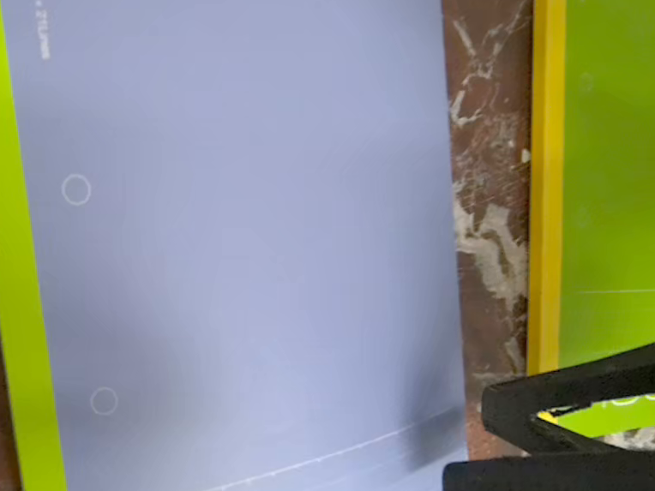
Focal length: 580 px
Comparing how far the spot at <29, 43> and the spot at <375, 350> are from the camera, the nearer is the spot at <29, 43>.
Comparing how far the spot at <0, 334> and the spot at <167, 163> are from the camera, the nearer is the spot at <0, 334>.
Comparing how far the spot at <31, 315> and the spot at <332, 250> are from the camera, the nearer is the spot at <31, 315>.
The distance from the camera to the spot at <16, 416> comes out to 12 cm.
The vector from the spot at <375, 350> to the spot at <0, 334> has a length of 11 cm.
